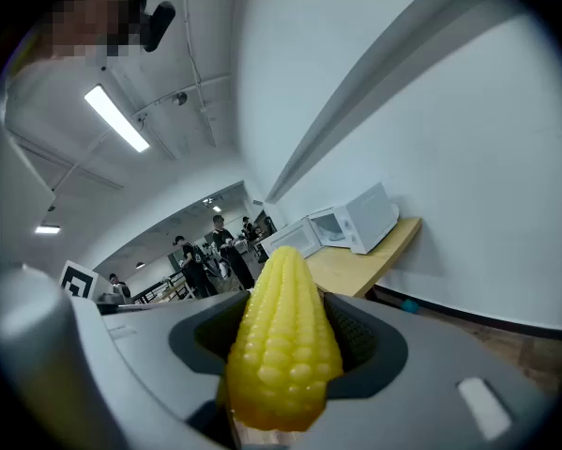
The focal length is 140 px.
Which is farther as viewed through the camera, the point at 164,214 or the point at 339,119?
the point at 164,214

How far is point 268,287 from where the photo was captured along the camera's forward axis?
104mm

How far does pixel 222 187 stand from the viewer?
2881 mm

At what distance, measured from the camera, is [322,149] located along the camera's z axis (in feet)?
3.317

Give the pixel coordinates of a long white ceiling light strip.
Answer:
[117, 118]

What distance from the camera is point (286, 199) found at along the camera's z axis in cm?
223.4

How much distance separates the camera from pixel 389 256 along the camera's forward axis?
0.467 meters

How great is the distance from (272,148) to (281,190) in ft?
2.809

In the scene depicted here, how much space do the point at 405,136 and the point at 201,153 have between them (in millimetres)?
3570

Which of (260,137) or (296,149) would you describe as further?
(260,137)

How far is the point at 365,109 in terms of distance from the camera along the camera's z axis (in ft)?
1.812

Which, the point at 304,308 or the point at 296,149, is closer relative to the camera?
the point at 304,308

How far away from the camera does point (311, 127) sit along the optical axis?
79.6cm

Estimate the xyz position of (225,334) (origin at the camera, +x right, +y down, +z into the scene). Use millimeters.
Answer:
(-35, 67, 71)

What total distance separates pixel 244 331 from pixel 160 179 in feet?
12.495

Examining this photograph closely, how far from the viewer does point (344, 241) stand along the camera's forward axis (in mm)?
742

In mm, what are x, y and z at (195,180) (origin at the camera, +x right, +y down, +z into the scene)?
(-1843, -950, 2758)

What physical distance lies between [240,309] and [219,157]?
138.20 inches
